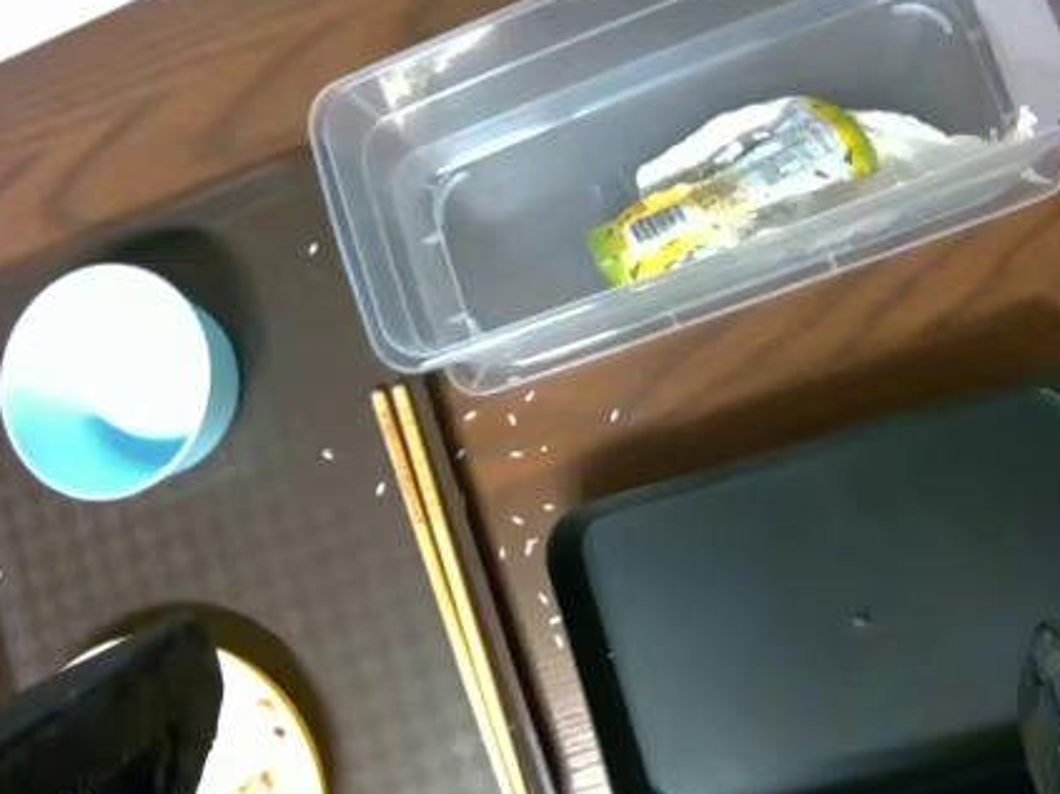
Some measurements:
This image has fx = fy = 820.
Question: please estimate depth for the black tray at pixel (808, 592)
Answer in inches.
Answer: 15.6 inches

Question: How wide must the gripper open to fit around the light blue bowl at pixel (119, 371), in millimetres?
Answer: 124 millimetres

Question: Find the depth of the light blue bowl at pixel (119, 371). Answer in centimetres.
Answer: 45.1 centimetres

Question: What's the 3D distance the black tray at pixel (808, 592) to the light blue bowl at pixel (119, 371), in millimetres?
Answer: 390 millimetres

